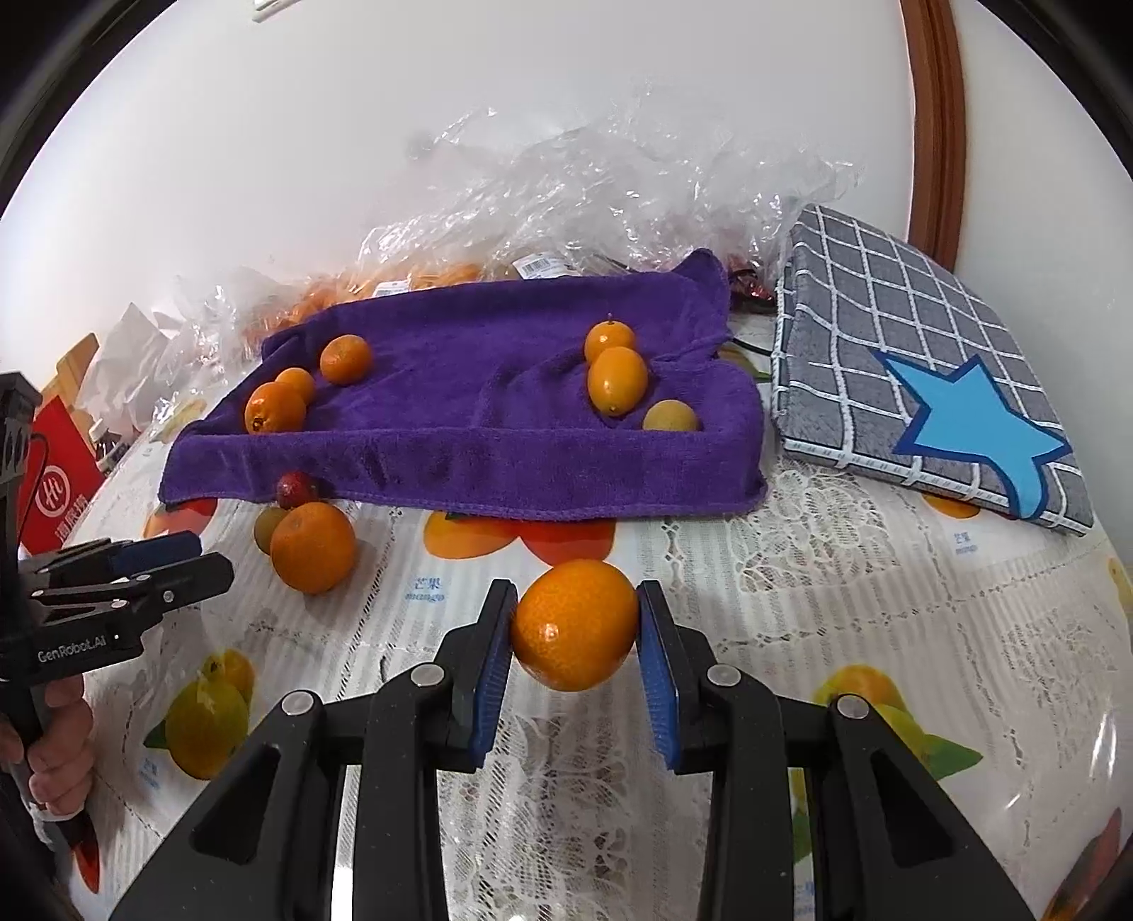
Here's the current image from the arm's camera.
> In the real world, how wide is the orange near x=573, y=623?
30 millimetres
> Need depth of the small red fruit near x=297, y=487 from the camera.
187 millimetres
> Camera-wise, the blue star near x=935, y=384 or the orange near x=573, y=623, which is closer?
The orange
